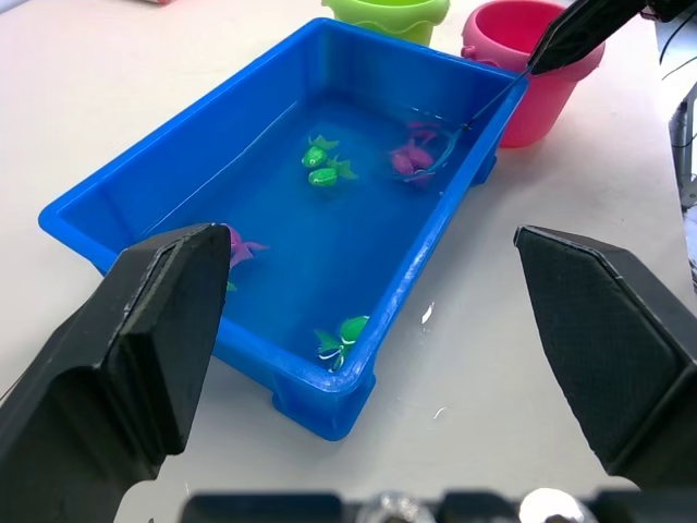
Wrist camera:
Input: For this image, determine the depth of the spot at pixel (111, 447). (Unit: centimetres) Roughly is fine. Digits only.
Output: 6
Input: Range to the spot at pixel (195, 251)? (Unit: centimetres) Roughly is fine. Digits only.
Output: 7
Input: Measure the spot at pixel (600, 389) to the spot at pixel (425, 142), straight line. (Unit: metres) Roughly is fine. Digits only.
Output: 0.33
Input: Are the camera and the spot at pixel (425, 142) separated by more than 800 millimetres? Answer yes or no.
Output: no
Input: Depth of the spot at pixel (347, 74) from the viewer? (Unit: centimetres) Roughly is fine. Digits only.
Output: 39
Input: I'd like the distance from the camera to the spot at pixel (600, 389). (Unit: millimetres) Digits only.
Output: 70
